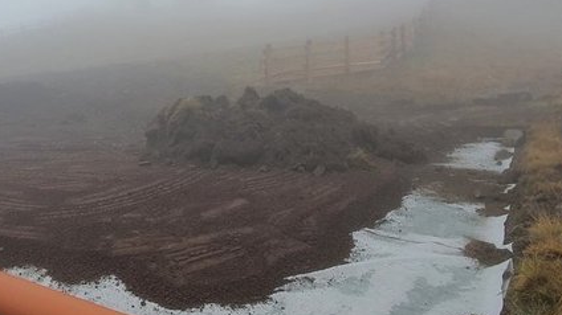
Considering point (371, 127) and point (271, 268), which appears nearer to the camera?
point (271, 268)

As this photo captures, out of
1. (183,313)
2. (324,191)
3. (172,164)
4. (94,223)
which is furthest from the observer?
(172,164)

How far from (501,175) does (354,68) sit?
14.5 metres

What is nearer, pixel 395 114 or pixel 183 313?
pixel 183 313

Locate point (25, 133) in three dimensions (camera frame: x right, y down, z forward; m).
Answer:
(-8.60, -0.86, 17.13)

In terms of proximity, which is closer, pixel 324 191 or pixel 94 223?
pixel 94 223

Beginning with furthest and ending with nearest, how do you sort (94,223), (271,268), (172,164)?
1. (172,164)
2. (94,223)
3. (271,268)

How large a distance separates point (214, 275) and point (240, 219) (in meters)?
1.79

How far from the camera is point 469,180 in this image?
1075cm

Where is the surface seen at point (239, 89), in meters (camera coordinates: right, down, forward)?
(-1.89, -2.83, 23.21)

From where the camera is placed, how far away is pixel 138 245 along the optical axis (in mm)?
7107

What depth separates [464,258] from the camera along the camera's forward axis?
284 inches

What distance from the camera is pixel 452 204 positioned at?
9.36 metres

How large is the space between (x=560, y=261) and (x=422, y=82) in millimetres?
17566

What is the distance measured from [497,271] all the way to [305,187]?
140 inches

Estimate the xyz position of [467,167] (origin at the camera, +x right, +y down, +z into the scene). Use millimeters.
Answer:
(3516, 240, 11820)

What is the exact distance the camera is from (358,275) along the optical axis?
6.59 metres

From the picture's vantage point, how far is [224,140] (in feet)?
37.8

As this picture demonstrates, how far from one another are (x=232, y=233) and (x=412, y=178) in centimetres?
456

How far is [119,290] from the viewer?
236 inches

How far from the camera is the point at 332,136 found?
38.3 ft

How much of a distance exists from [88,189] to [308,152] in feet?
14.2

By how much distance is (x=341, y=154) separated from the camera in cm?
1121
